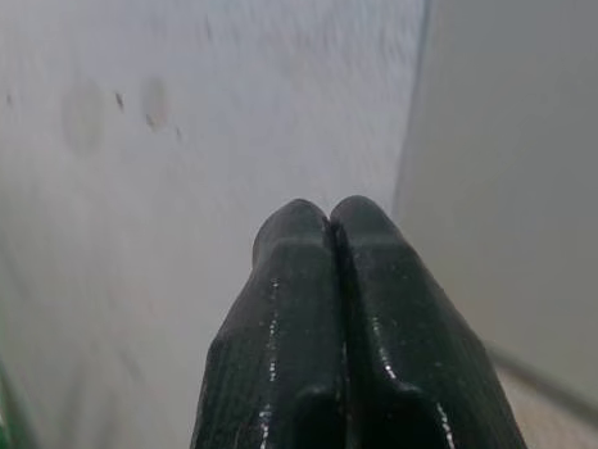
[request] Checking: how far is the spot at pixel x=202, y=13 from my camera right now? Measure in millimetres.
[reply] 194mm.
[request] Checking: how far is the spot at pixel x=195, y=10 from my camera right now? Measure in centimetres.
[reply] 19.7cm.
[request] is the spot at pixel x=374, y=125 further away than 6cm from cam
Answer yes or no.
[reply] Yes.
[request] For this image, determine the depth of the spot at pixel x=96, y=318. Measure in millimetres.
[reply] 391mm.
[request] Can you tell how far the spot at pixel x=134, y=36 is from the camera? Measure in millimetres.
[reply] 239mm.
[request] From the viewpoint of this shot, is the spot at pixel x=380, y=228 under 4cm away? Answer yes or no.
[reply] No.
